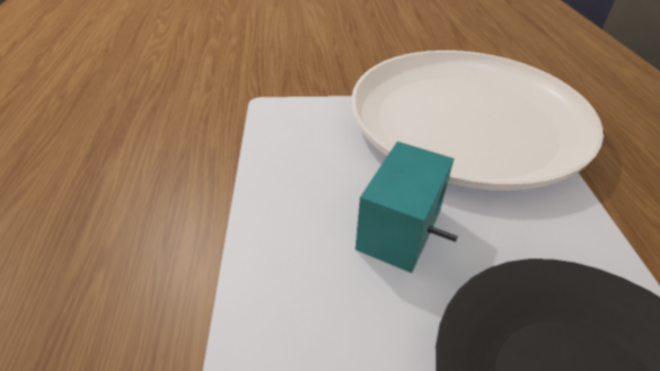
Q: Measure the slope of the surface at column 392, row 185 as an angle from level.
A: 0 deg.
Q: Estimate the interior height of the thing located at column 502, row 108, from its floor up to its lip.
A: 2.4 cm.
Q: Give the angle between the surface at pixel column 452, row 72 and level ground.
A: 21 deg.
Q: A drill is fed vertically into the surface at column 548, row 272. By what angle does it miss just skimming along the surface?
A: 59 deg.
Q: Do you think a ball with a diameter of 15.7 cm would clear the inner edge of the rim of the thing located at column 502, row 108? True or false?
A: True.
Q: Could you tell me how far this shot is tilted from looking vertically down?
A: 47 deg.
